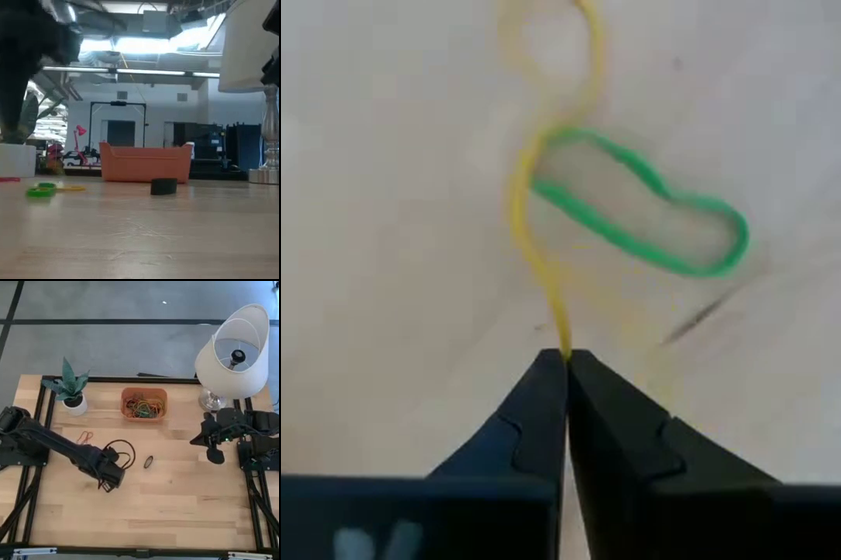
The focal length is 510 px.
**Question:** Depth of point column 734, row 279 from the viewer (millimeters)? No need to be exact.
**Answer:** 169 mm.

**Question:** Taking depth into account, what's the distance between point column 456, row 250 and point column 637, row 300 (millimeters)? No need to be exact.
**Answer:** 63 mm.

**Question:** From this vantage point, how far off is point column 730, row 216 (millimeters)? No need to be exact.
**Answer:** 165 mm.

